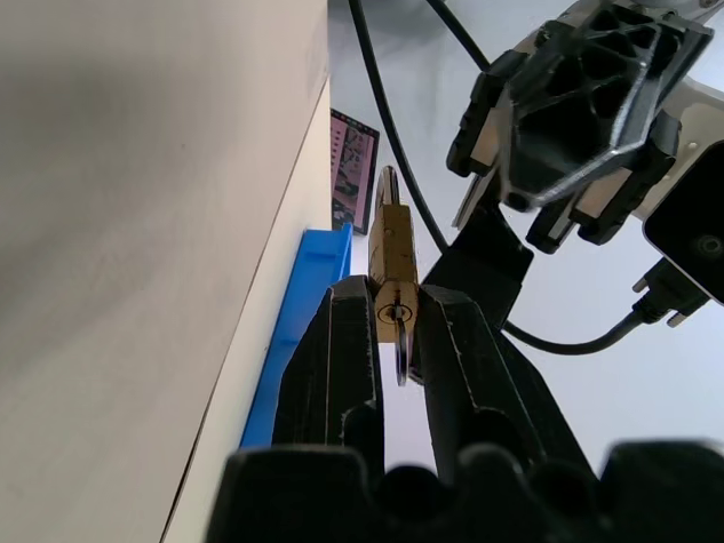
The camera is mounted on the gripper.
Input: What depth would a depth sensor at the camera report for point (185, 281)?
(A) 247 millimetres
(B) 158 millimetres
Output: (A)
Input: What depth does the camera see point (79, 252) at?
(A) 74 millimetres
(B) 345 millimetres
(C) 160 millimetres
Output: (C)
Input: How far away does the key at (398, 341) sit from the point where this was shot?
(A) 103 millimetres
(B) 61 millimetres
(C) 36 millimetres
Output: (A)
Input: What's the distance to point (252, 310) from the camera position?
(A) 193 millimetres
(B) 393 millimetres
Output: (B)
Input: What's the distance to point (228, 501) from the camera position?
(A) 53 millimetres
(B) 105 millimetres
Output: (A)
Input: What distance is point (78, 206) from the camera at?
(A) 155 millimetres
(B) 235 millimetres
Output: (A)
